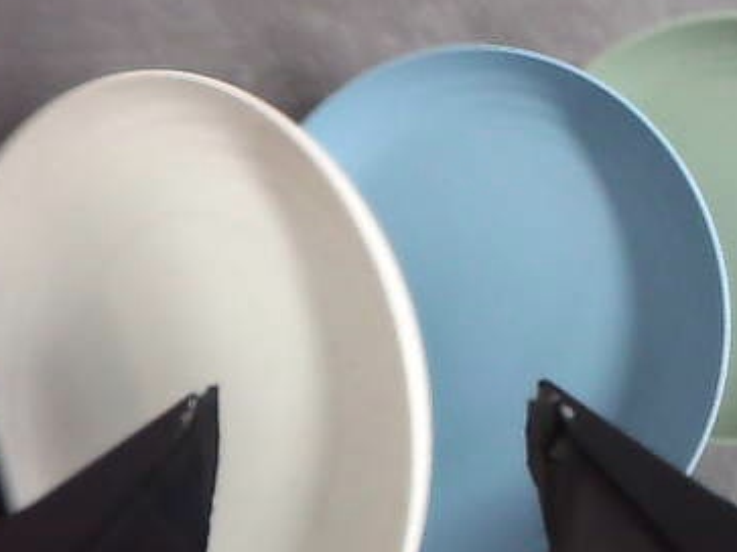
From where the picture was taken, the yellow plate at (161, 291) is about 29.6 cm away.
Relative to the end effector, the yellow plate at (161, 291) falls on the left.
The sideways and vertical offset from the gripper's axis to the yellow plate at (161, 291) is 6.9 cm to the left and 5.1 cm down.
